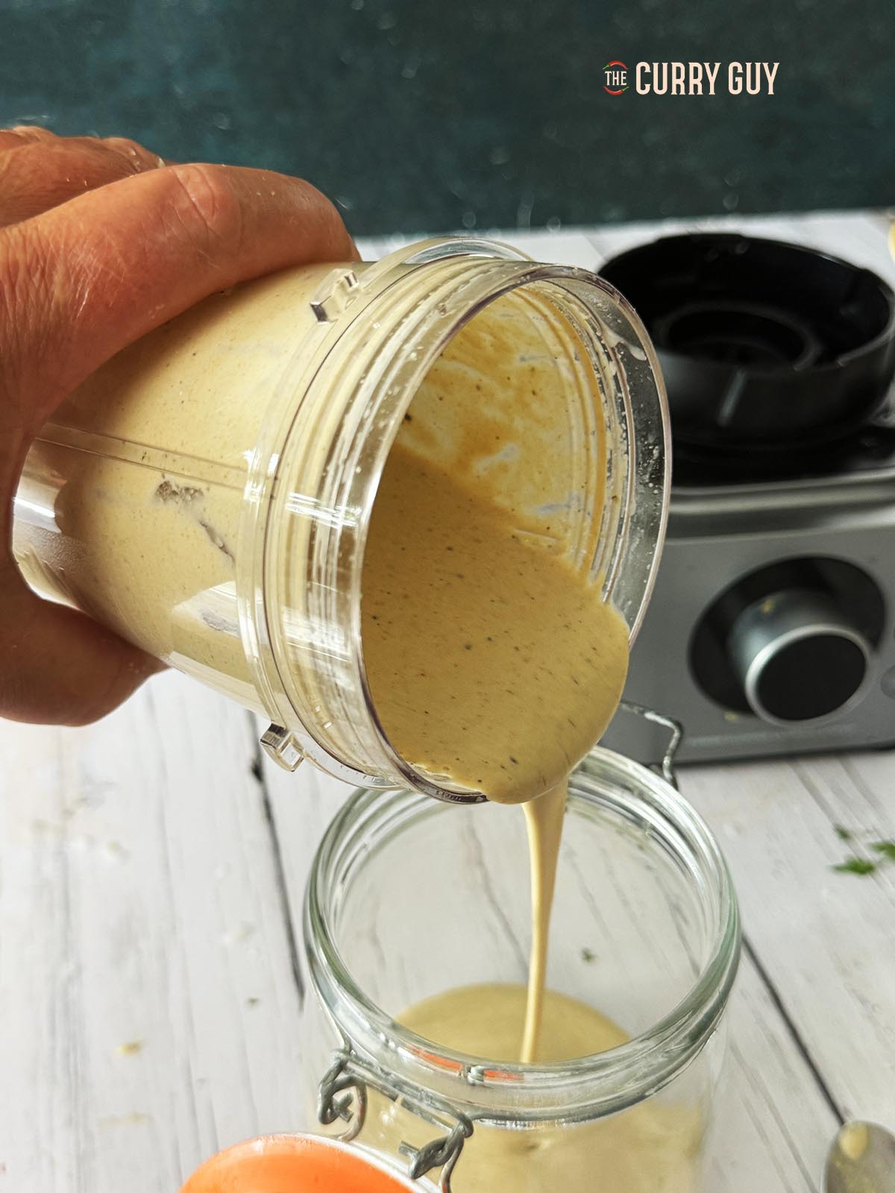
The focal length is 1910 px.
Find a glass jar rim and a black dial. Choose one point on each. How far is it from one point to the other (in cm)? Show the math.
Glass jar rim: pixel (534, 1080), depth ≈ 42.7 cm
Black dial: pixel (790, 640), depth ≈ 53.7 cm
Gap in the image plane ≈ 12.3 cm
Depth gap = 53.7 - 42.7 = 11.0 cm
Total distance = √(gap in the image plane² + depth gap²) = √(12.3² + 11.0²) = 16.5 cm
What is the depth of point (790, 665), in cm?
54.5
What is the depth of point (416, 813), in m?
0.528
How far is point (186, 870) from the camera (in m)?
0.558
